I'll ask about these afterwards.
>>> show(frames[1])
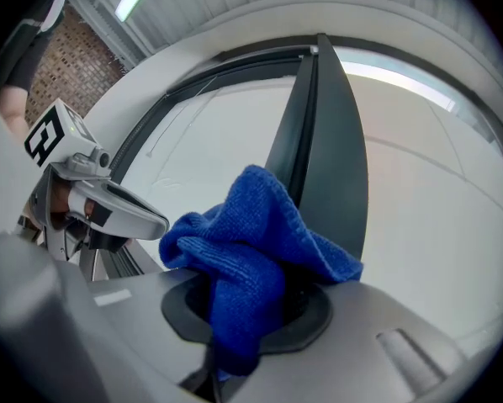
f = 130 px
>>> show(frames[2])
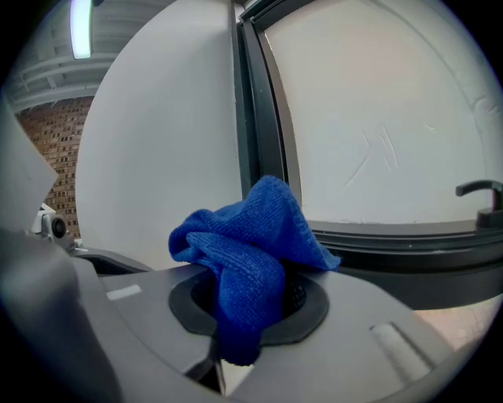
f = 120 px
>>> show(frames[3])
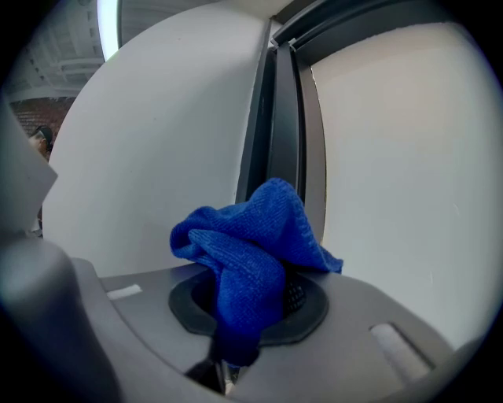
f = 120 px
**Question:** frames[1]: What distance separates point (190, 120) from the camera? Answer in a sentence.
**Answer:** Along the camera's viewing axis, point (190, 120) is 0.436 m out.

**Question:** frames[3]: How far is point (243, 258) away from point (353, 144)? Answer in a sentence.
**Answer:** The estimated distance from point (353, 144) to point (243, 258) is 0.181 m.

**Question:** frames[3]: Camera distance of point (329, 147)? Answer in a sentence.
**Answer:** The picture puts point (329, 147) at a depth of 0.146 m.

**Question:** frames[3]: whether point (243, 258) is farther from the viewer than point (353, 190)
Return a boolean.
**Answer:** false

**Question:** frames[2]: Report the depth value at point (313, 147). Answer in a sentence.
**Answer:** The estimated depth of point (313, 147) from the camera is 0.213 m.

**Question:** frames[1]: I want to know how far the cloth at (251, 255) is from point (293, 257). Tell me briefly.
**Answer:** Straight-line distance, the cloth at (251, 255) to point (293, 257): 0.025 m.

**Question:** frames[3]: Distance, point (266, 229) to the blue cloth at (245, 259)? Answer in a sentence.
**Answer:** A string stretched from point (266, 229) to the blue cloth at (245, 259) would measure 0.022 m.

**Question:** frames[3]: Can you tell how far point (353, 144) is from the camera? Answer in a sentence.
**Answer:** The estimated depth of point (353, 144) from the camera is 0.118 m.

